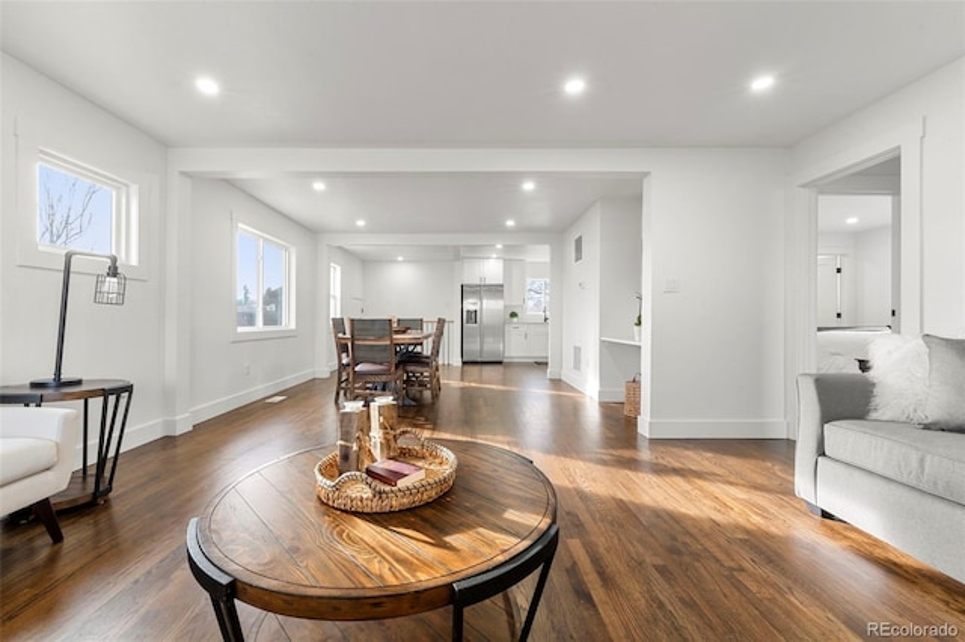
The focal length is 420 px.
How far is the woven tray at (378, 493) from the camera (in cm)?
110.3
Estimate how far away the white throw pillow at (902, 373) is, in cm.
188.2
